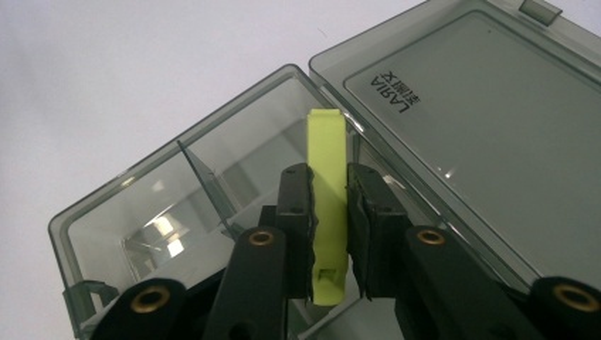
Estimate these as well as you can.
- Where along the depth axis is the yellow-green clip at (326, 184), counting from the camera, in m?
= 0.091
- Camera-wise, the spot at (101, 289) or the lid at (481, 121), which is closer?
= spot at (101, 289)
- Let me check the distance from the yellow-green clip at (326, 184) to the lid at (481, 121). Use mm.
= 114
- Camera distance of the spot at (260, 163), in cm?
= 17.3
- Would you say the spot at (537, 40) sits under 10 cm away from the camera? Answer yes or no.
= no
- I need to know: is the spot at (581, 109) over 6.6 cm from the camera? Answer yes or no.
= yes
